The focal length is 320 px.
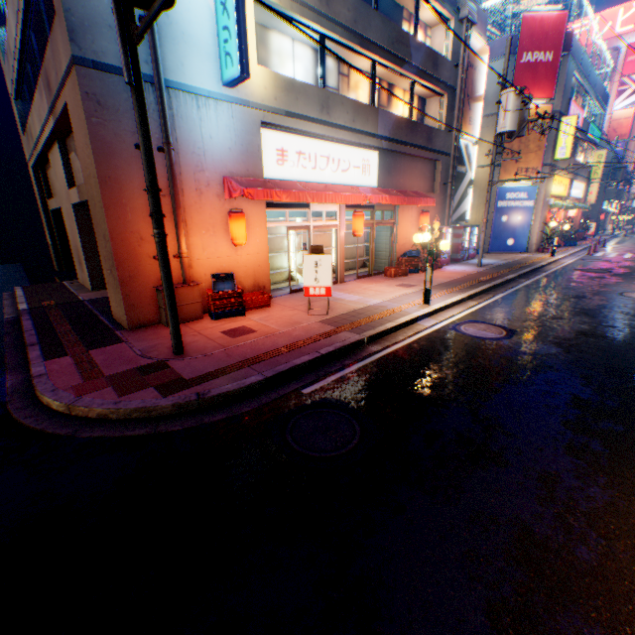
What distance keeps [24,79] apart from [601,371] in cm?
2206

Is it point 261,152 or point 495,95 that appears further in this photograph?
point 495,95

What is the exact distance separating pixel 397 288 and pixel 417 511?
982 cm

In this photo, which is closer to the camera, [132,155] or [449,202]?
[132,155]

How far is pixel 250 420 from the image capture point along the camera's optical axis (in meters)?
4.73

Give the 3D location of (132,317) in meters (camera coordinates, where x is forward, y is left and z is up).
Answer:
(8.04, 4.69, -0.01)

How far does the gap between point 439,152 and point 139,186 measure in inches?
578

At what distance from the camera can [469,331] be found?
816cm

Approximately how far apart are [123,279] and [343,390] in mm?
6047

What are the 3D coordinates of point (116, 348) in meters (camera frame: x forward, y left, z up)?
(6.91, 4.38, -0.68)

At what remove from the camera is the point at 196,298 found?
8648 millimetres

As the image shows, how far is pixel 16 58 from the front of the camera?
12.1m

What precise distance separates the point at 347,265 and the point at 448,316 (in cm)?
753

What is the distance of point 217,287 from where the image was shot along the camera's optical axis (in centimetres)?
912

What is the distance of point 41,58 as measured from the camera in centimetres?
1159

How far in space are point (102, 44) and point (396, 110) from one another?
1236cm

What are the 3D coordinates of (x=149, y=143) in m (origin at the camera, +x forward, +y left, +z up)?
(5.39, 2.86, 2.96)

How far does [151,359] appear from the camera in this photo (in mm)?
6336

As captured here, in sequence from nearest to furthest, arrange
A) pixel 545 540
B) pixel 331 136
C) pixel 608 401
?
pixel 545 540, pixel 608 401, pixel 331 136

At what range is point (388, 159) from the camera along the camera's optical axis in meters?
14.1

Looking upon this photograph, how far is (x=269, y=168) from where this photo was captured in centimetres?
1008

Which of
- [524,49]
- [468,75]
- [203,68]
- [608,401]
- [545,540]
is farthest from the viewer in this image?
[524,49]

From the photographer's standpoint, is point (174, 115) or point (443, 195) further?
point (443, 195)
